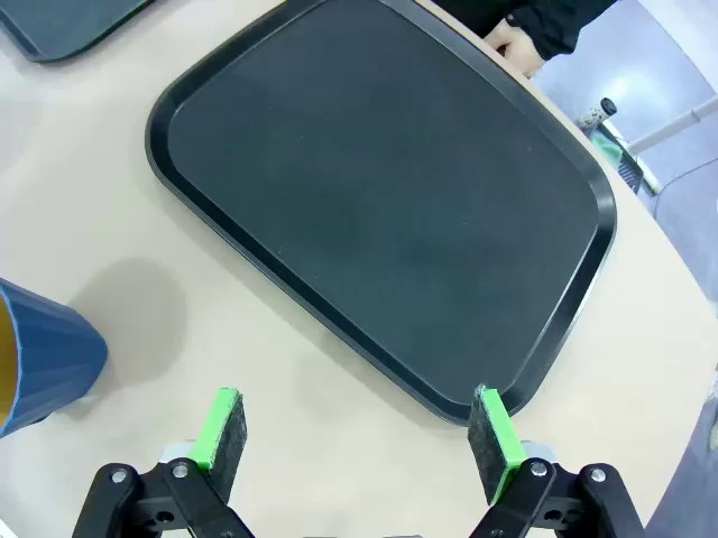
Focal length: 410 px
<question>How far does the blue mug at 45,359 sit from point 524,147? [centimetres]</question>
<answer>I'd say 36.4 cm.</answer>
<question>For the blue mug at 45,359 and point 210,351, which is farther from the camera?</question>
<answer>Point 210,351 is the more distant one.</answer>
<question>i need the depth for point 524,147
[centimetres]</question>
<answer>31.7 cm or so.</answer>
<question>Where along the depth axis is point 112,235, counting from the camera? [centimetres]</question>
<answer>About 24.2 cm.</answer>
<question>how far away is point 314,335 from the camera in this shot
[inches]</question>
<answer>Close to 10.3 in.</answer>
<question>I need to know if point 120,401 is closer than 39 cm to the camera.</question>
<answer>yes</answer>
